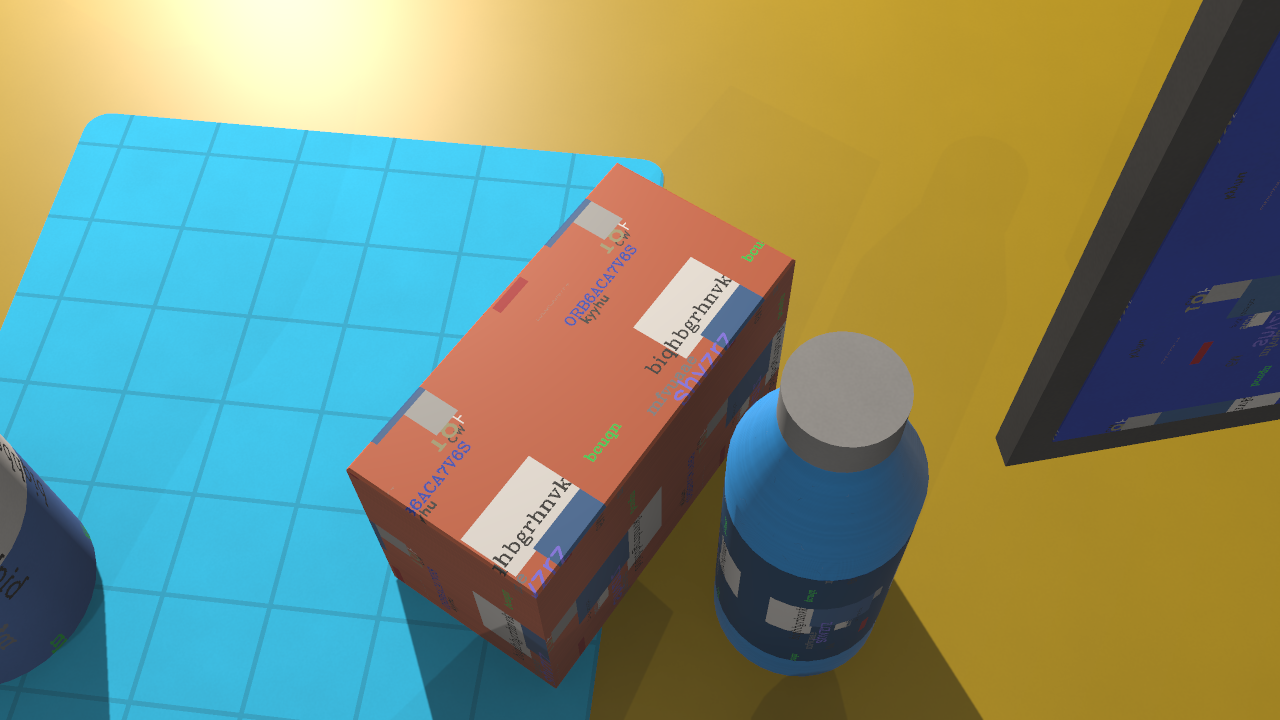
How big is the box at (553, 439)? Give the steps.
True size ~ 14.3 cm
Opposite edges: (434, 602), (716, 217)
Apparent size = sqrt((716 - 434)**2 + (602 - 217)**2) = 477 px
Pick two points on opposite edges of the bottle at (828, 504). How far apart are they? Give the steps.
True size ~ 4.8 cm
Opposite edges: (723, 492), (918, 515)
Apparent size = sqrt((918 - 723)**2 + (515 - 492)**2) = 196 px
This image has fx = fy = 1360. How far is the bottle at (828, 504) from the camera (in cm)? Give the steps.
Distance from the camera = focal length * true size / apparent size = 1360 * 4.8 / 196 = 33.3 cm
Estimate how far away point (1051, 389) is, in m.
0.30
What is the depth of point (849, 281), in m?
0.48
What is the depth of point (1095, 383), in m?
0.30
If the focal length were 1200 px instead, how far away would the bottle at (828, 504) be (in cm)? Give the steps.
Distance from the camera = focal length * true size / apparent size = 1200 * 4.8 / 196 = 29.4 cm
